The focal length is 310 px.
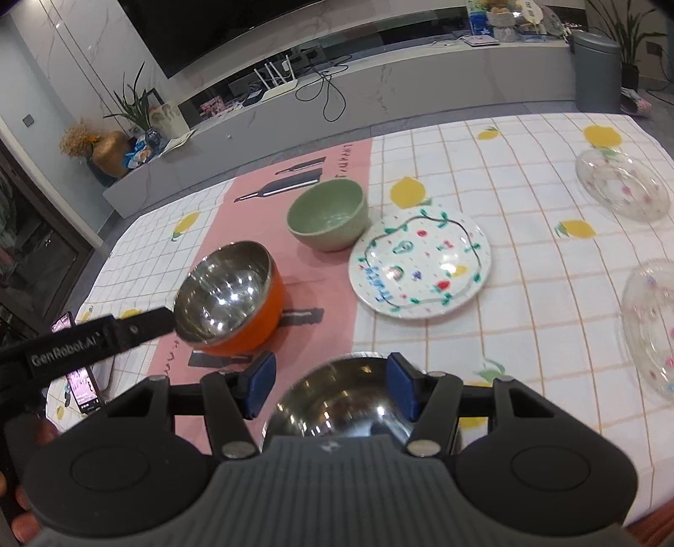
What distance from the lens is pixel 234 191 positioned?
58.4cm

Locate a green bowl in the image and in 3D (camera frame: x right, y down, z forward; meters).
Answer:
[329, 213], at (-0.003, -0.090, 0.394)

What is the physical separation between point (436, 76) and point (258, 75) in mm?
938

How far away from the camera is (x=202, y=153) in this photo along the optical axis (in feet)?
5.371

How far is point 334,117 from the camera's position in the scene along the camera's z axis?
1.394m

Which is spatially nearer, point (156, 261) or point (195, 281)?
point (195, 281)

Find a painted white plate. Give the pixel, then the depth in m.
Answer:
(421,265), 0.314 m

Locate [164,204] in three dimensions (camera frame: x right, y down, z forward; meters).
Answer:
(-1.140, -0.545, 1.895)

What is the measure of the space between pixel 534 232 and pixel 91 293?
879 mm

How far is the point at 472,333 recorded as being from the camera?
10.11 inches

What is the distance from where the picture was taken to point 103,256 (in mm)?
1939

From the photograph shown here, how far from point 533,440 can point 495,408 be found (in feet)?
0.057

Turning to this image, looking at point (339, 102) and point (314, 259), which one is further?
point (339, 102)

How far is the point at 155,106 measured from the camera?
160.0cm

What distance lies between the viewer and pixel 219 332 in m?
0.330

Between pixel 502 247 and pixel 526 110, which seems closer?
pixel 502 247

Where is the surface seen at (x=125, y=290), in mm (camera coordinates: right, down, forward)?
(-419, 13, 544)

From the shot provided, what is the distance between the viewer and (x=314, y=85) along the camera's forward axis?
50.04 inches

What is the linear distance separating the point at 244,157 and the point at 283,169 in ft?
4.148
